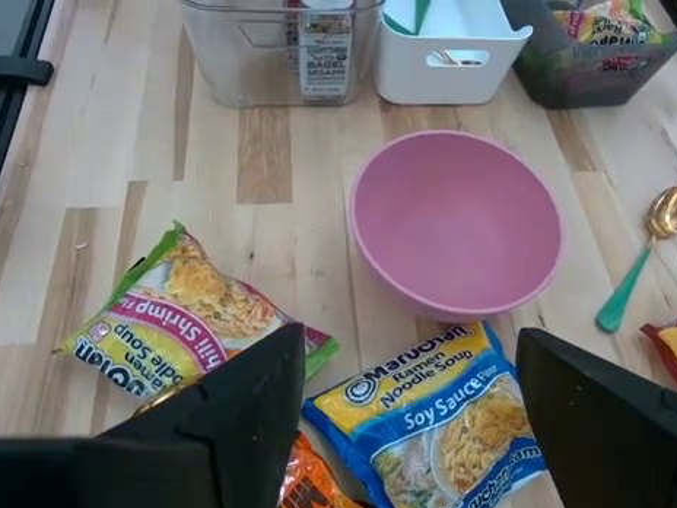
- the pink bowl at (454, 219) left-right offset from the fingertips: 0.058 m right.
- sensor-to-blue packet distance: 0.279 m.
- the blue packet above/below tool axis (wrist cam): 0.125 m down.
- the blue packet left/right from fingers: 0.028 m right.
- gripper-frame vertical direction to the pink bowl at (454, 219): Down.
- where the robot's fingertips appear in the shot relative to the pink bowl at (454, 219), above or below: Below.
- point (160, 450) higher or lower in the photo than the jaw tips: Lower.
